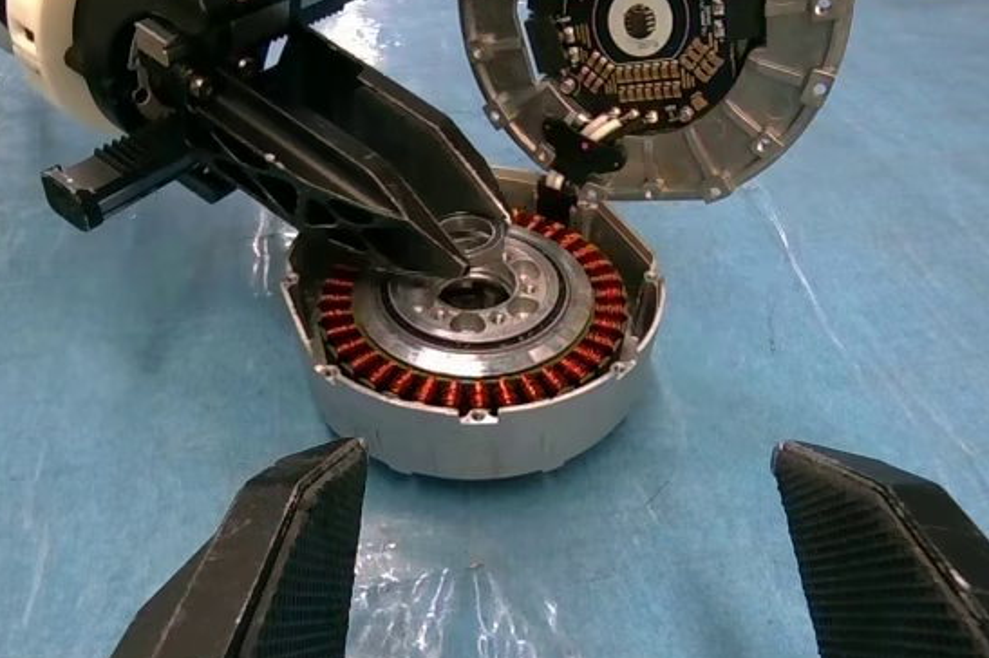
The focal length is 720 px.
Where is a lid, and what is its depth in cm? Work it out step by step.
Pixel: (702, 64)
Edge pixels: (478, 80), (834, 80)
Size in the image = 834 − 478 = 356 px
True size ≈ 8.6 cm
Distance = focal length × true size / size in the image = 720 × 8.6 / 356 = 17.4 cm
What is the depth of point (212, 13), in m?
0.15
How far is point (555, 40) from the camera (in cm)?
17.6
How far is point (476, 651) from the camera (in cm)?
14.4
